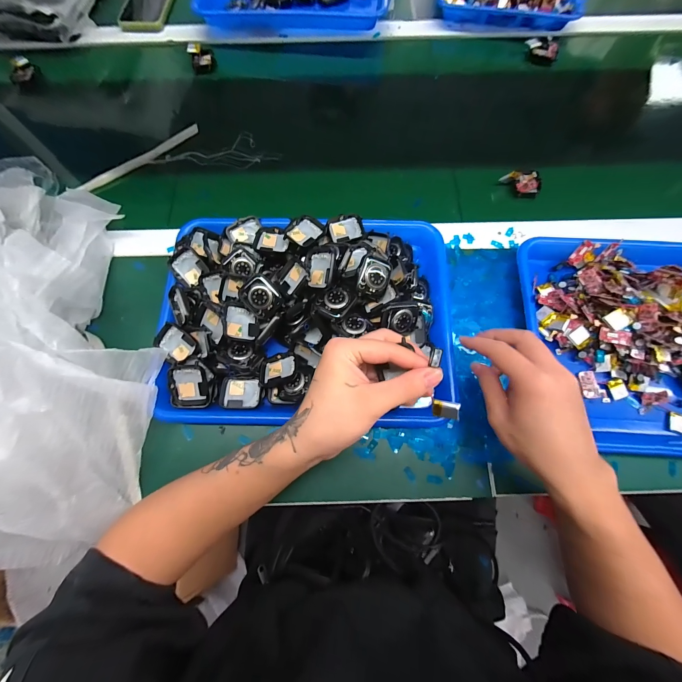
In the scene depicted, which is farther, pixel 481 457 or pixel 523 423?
pixel 481 457

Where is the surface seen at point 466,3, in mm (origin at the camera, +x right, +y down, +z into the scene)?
(218, -584, 502)

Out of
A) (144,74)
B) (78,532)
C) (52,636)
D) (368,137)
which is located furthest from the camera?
(368,137)

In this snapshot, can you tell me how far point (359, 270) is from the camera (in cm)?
30.3

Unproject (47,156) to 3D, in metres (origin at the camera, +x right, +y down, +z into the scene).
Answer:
(-0.715, -0.450, 0.705)

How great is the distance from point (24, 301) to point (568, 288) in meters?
0.56

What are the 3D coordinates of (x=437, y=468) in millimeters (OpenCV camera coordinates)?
(105, 138, 314)

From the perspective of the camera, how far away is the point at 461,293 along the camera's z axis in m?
0.37

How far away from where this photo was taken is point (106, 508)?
286 mm

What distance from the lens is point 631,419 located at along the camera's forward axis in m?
0.32

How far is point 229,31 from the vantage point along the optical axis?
1.626ft

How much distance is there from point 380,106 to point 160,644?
1.19 meters

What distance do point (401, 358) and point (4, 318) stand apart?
0.34m

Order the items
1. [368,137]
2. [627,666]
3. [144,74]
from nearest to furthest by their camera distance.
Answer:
[627,666]
[144,74]
[368,137]

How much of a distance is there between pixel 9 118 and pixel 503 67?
3.336 ft

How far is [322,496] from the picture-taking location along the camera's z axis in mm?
301

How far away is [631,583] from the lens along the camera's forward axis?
23.6 centimetres

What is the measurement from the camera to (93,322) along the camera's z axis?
36.0 cm

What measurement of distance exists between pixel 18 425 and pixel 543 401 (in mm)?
436

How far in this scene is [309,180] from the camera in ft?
1.85

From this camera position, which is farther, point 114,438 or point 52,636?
point 114,438

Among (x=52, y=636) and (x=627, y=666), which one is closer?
(x=52, y=636)

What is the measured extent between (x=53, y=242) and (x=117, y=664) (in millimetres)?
379
